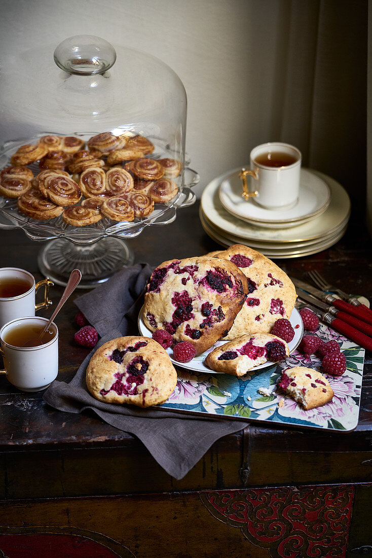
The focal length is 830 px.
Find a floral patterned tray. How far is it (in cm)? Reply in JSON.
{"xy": [267, 406], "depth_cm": 86.2}
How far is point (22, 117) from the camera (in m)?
1.007
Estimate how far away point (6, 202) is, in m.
1.011
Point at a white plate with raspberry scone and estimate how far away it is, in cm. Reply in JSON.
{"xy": [200, 358], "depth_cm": 90.1}
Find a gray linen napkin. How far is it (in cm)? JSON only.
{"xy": [137, 421], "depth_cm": 85.7}
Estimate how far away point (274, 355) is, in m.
0.874
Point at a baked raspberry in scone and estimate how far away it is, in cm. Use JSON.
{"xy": [194, 300], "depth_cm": 90.9}
